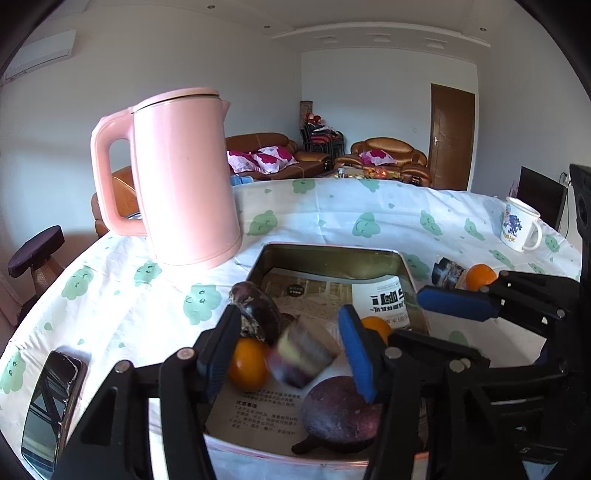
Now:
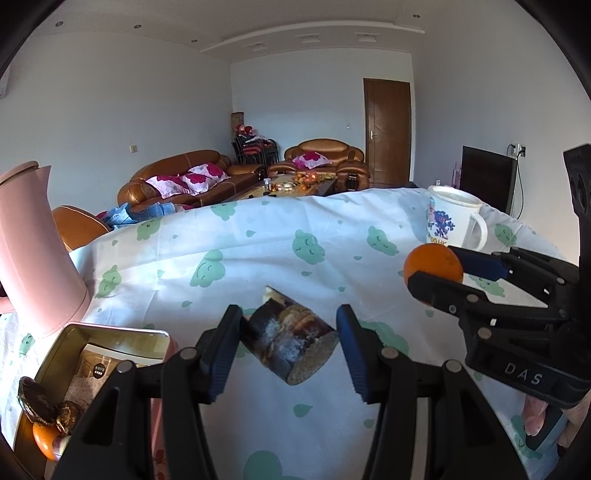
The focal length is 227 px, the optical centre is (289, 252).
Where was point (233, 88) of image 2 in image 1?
[303, 76]
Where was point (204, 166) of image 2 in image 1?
[274, 148]
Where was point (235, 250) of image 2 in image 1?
[382, 216]
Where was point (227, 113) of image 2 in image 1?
[296, 100]
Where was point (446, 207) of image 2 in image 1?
[518, 213]
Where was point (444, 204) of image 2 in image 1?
[517, 211]
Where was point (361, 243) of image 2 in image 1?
[461, 229]
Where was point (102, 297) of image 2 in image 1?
[260, 235]
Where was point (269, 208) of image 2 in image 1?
[403, 190]
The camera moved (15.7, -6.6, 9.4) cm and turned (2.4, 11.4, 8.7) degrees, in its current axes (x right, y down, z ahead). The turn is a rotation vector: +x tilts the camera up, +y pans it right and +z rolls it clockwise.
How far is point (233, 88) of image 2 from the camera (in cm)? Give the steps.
In image 1: (303, 76)
Lens distortion: too large to triangulate
Depth by eye ≈ 361.8 cm
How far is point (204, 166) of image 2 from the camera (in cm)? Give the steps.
In image 1: (274, 148)
Lens distortion: too large to triangulate
Depth by eye ≈ 272.6 cm
